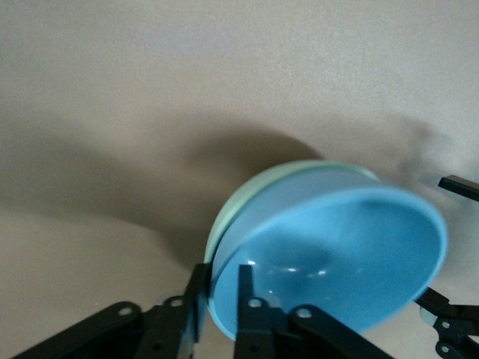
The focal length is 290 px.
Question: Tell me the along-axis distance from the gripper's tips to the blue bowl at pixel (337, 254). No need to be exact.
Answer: Estimated 3 centimeters.

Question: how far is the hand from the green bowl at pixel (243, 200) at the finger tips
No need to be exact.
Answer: Roughly 5 centimeters.

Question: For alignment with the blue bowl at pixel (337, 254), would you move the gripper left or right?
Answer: Right for the blue bowl at pixel (337, 254).

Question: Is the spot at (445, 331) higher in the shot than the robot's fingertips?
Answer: No.

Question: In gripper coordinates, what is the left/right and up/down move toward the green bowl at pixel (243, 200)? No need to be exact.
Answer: Go 1 centimeter to the right and 5 centimeters up.

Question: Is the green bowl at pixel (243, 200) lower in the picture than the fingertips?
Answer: No.

